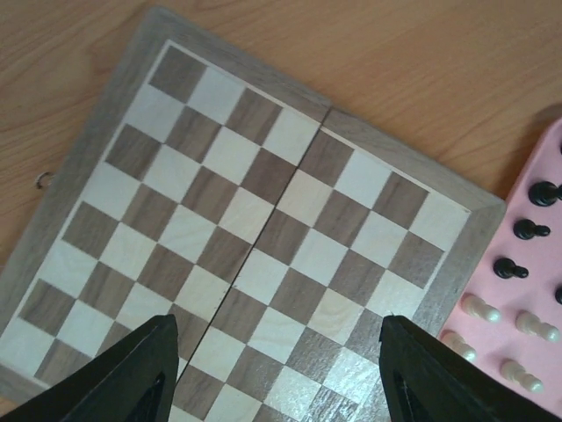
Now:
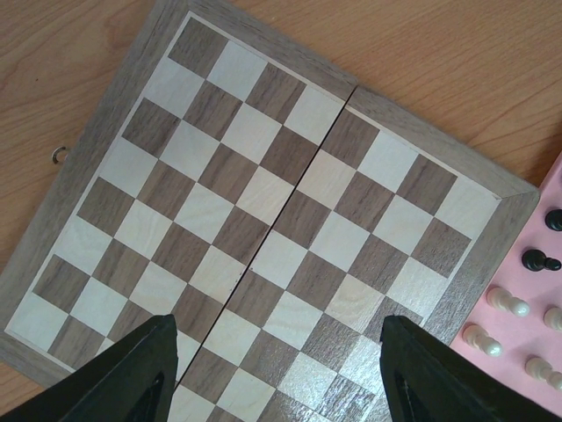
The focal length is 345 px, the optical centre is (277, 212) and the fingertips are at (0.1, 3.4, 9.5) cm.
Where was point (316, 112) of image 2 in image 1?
[293, 134]
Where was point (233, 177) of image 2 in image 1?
[214, 198]
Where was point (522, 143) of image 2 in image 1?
[489, 158]
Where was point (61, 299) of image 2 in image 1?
[47, 323]
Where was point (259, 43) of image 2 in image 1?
[236, 69]
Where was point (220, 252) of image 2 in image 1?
[204, 271]
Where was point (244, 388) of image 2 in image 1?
[231, 403]
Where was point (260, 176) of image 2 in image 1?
[241, 196]
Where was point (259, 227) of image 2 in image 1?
[241, 245]
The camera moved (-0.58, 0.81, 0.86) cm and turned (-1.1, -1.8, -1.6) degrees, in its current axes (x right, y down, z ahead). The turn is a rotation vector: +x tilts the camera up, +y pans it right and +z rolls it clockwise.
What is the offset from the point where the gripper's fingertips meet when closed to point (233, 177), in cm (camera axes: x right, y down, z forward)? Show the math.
Same point in image 1: (214, 198)
Lens distortion: small
Corrected for the turn = (214, 198) rotated by (1.1, 1.8, 1.6) degrees = (226, 190)
Parallax in y = 190 - 177 = 13 px
Pixels from centre = 190 - 212 = -22 px
Depth = (focal length × move down - pixels from centre × move ahead) / parallax = (345 × 0.81 - (-22) × 0.86) / 13 = (279.45 - (-18.92)) / 13 = 298.37 / 13 = 23.0 cm
Right of the camera = (x - centre x) × depth / focal length = (233 - 277) × 23.0 / 345 = -2.9 cm
Down from the camera = (y - centre y) × depth / focal length = (177 - 212) × 23.0 / 345 = -2.3 cm
From the fingertips = (right, down, depth) - fingertips = (-2.9, -2.3, 23.0) - (0.1, 3.4, 9.5) = (-3.0, -5.7, 13.5) cm
Between the fingers? no
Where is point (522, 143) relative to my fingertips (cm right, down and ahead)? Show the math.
Same point in image 1: (489, 158)
Lens distortion: small, but the point shifts too little to triangulate reliably
Depth ≈ 24.8 cm
Right of the camera ≈ 17.9 cm
Down from the camera ≈ -5.0 cm
From the fingertips = (right, down, depth) - fingertips = (17.9, -5.0, 24.8) - (0.1, 3.4, 9.5) = (17.8, -8.4, 15.3) cm
Between the fingers? no
